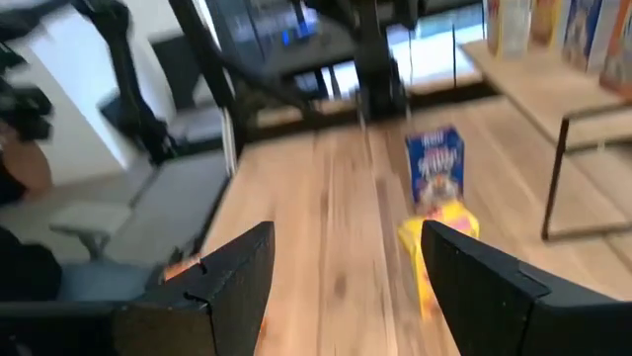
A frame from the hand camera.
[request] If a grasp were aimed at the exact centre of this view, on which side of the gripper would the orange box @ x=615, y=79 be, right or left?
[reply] right
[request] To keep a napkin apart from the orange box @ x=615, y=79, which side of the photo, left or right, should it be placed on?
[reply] left
